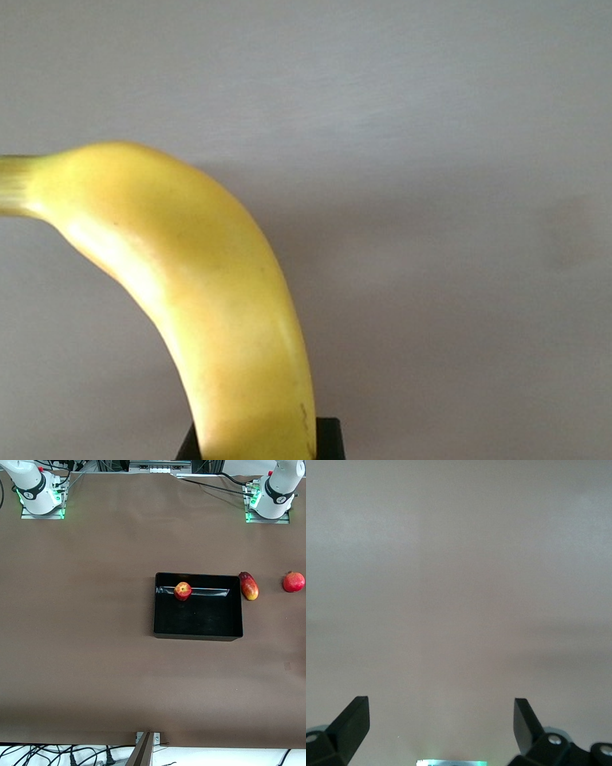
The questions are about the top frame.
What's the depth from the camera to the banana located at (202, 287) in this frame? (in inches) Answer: 4.8
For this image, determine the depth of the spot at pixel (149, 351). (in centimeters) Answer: 22.1
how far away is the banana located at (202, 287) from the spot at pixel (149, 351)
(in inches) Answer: 4.5
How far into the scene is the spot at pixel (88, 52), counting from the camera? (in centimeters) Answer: 20.9
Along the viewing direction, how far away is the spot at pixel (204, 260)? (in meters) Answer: 0.124
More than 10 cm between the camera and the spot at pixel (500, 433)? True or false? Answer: true
